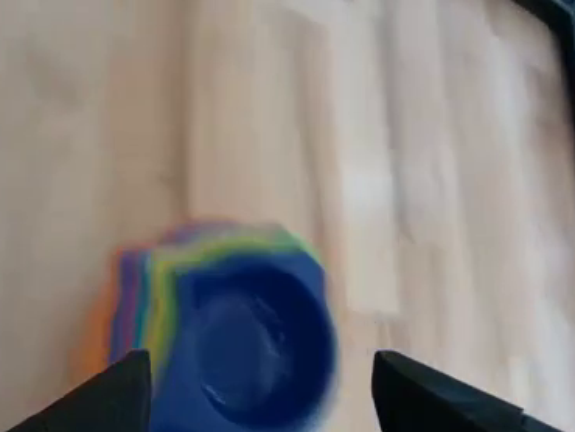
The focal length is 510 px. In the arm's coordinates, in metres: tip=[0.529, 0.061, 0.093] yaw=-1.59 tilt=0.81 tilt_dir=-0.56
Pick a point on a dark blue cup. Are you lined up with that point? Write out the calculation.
Dark blue cup: pixel (257, 350)
Where the gripper would land if lowered vertically: (207, 381)
Gap right in the picture ~ 0.019 m
Gap up in the picture ~ 0.010 m
Picture right, in the arm's axes = (cos(yaw), sin(yaw)) = (cos(-1.59), sin(-1.59)) = (-0.019, -1.000)
Picture up, in the arm's axes = (-sin(yaw), cos(yaw)) = (1.000, -0.019)
Move = gap right * picture right + gap up * picture up = 0.019 * (-0.019, -1.000) + 0.010 * (1.000, -0.019) = (0.010, -0.019) m
Goal = tip + move = (0.529, 0.061) + (0.010, -0.019) = (0.539, 0.042) m
Distance to move = sqrt(0.010**2 + (-0.019)**2) = 0.021 m
Lined up (within 0.02 m)? 0.021 >= 0.02, so no
